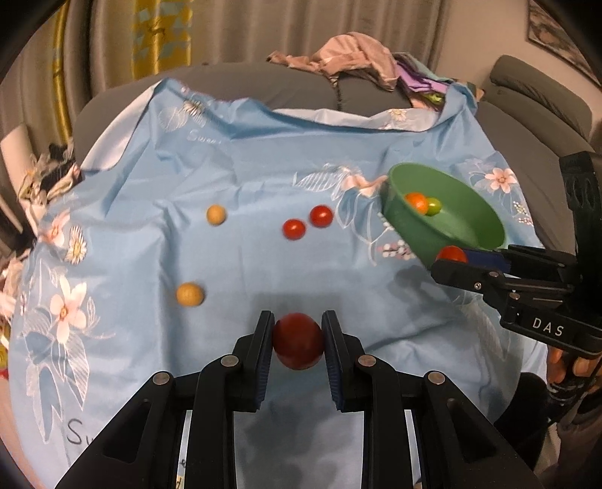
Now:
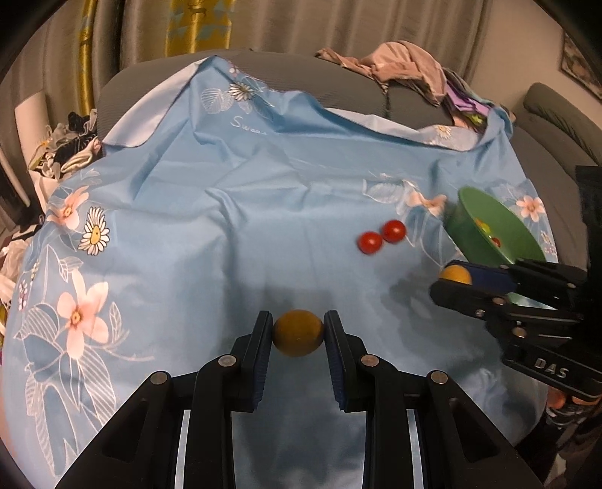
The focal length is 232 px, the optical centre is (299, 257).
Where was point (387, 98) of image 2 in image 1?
[337, 91]
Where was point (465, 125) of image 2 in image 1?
[424, 105]
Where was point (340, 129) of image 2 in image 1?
[291, 127]
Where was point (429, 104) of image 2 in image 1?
[383, 90]
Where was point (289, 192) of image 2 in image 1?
[222, 194]
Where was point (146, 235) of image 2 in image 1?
[112, 243]
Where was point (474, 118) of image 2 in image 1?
[432, 97]
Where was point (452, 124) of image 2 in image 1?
[410, 106]
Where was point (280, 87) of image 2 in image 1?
[228, 97]
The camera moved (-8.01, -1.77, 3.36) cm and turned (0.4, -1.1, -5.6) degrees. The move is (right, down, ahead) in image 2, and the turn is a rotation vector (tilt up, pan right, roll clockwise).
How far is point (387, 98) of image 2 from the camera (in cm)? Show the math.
Same point in image 1: (337, 91)
Lens distortion: too large to triangulate
Estimated depth ≈ 51.1 cm
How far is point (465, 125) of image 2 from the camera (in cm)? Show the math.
Same point in image 1: (424, 105)
Lens distortion: too large to triangulate
Estimated depth ≈ 54.7 cm
